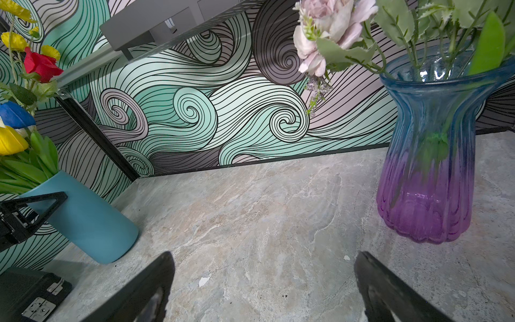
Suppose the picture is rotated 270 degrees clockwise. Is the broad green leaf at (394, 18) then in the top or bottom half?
top
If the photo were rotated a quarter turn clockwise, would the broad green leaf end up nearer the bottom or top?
bottom
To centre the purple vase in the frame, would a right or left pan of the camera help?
right
